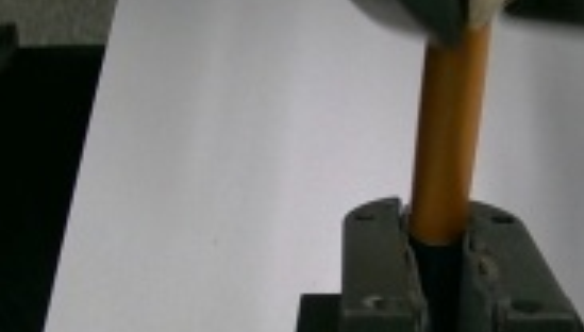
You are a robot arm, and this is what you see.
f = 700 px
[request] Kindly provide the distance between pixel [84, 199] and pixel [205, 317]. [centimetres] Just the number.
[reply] 5.4
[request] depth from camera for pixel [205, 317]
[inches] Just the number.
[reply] 7.5
